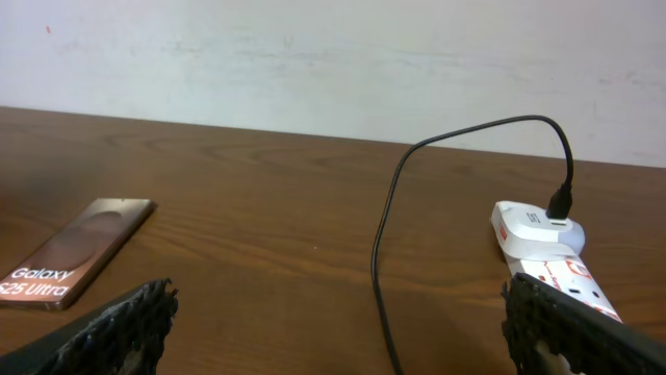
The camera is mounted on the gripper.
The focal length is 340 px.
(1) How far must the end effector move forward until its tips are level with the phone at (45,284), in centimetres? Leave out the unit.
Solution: 16.5
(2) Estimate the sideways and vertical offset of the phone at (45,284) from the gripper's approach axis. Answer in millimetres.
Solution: left: 259; down: 136
